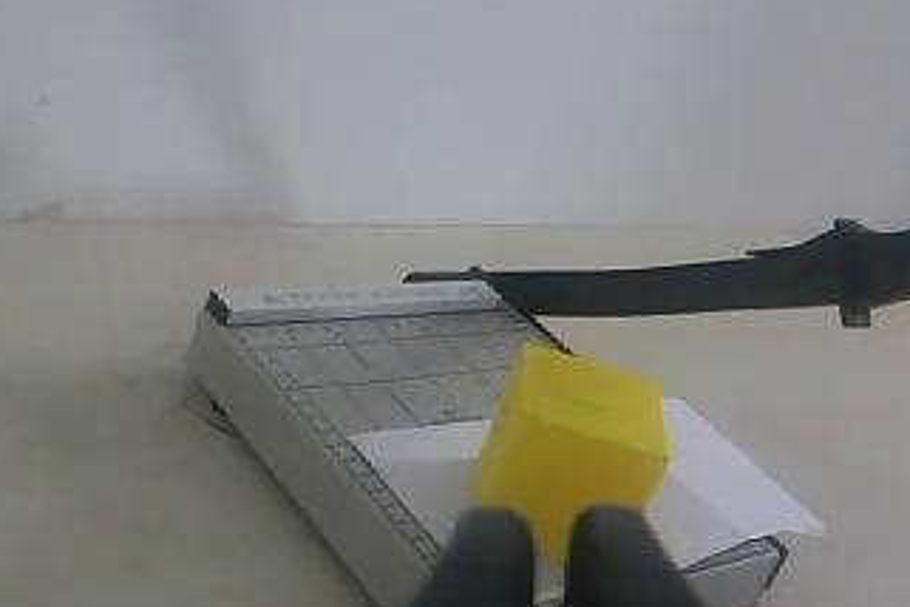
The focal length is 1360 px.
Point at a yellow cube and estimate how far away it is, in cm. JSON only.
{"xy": [576, 443], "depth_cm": 51.8}
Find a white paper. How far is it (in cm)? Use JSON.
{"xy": [721, 500], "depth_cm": 62.3}
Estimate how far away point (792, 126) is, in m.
1.051
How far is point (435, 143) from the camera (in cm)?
84.1
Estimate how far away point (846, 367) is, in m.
0.909
